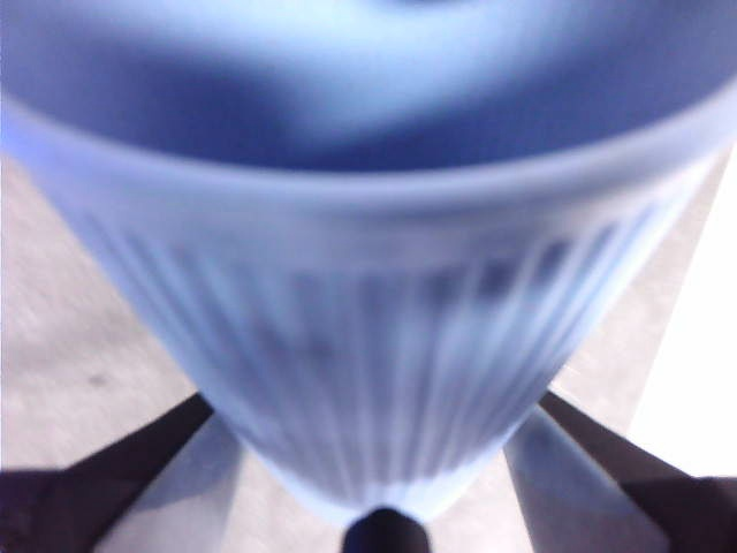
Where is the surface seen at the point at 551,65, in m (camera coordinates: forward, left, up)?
(0.166, -0.055, 0.067)

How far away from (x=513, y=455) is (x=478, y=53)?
11.0 cm

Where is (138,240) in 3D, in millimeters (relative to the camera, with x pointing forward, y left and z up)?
(123, 56, 8)

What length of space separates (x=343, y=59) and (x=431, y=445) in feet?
0.346

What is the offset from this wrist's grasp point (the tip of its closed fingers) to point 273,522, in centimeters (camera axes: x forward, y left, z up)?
(17.7, 6.2, -12.2)

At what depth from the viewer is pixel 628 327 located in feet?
1.940

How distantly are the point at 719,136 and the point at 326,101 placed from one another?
144mm

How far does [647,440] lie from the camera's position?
2.458 feet

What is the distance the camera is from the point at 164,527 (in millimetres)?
82

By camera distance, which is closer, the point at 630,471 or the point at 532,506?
the point at 630,471

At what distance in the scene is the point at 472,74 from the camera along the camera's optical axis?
0.152m

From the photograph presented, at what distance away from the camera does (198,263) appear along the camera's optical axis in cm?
10.4

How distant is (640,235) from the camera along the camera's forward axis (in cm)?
13.5

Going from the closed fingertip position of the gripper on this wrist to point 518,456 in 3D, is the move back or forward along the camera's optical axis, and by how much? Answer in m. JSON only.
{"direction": "back", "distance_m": 0.022}

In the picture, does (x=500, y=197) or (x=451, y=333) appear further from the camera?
(x=500, y=197)

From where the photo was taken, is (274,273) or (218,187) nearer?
(274,273)

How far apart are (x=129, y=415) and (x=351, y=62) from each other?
0.547 ft

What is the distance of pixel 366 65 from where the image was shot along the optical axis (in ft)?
0.478

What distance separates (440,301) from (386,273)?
10 mm

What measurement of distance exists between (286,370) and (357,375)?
0.043 feet

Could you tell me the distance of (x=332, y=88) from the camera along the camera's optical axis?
0.479 feet

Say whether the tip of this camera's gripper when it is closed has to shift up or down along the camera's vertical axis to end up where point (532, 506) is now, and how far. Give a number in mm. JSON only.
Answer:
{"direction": "down", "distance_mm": 21}

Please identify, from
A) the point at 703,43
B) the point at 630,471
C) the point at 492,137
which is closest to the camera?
the point at 630,471

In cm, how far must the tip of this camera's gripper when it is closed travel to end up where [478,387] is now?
4.3

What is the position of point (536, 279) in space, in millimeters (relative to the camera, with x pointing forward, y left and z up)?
(96, -29, -1)

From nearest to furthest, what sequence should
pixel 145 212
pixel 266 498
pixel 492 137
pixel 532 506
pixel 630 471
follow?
pixel 630 471 → pixel 532 506 → pixel 145 212 → pixel 492 137 → pixel 266 498

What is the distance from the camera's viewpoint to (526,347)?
3.86 inches
